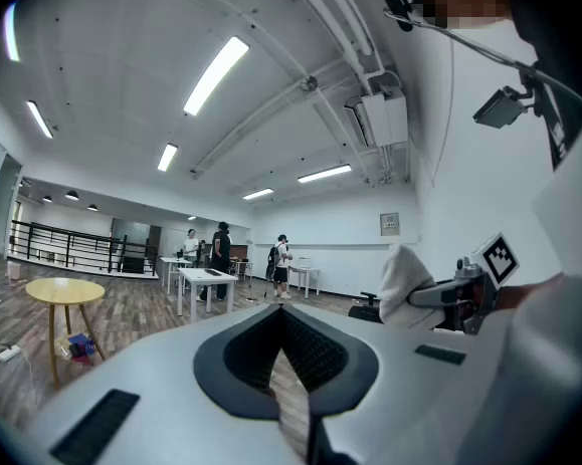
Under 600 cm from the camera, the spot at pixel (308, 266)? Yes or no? yes
